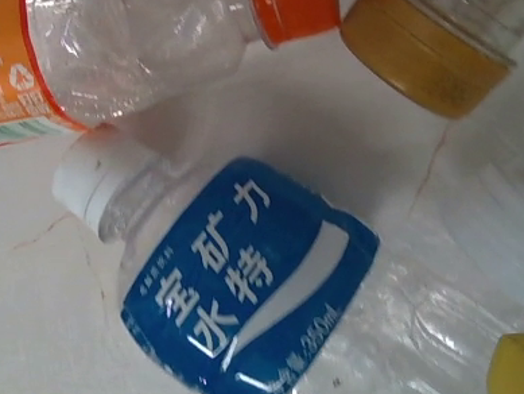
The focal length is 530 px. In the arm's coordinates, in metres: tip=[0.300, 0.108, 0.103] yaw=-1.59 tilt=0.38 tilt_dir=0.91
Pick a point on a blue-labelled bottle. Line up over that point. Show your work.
Blue-labelled bottle: at (249, 308)
Spot straight below the gripper: (283, 253)
Error right in the image ≈ -0.007 m
Error up in the image ≈ -0.013 m
Image right, in the arm's axes = (cos(yaw), sin(yaw)) = (cos(-1.59), sin(-1.59)) = (-0.019, -1.000)
Image up, in the arm's axes = (-sin(yaw), cos(yaw)) = (1.000, -0.019)
Move = error right × image right + error up × image up = -0.007 × (-0.019, -1.000) + (-0.013) × (1.000, -0.019) = (-0.013, 0.007) m
Target = tip + move = (0.300, 0.108) + (-0.013, 0.007) = (0.287, 0.115) m
Length of the move = √((-0.013)² + 0.007²) = 0.015 m
Lined up before the move (within 0.02 m)? 0.015 < 0.02, so yes
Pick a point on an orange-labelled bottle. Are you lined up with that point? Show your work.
Orange-labelled bottle: at (61, 45)
Spot straight below the gripper: (283, 253)
Error right in the image ≈ -0.055 m
Error up in the image ≈ 0.053 m
Image right, in the arm's axes = (cos(yaw), sin(yaw)) = (cos(-1.59), sin(-1.59)) = (-0.019, -1.000)
Image up, in the arm's axes = (-sin(yaw), cos(yaw)) = (1.000, -0.019)
Move = error right × image right + error up × image up = -0.055 × (-0.019, -1.000) + 0.053 × (1.000, -0.019) = (0.054, 0.054) m
Target = tip + move = (0.300, 0.108) + (0.054, 0.054) = (0.354, 0.162) m
Length of the move = √(0.054² + 0.054²) = 0.076 m
Lined up (within 0.02 m)? 0.076 ≥ 0.02, so no
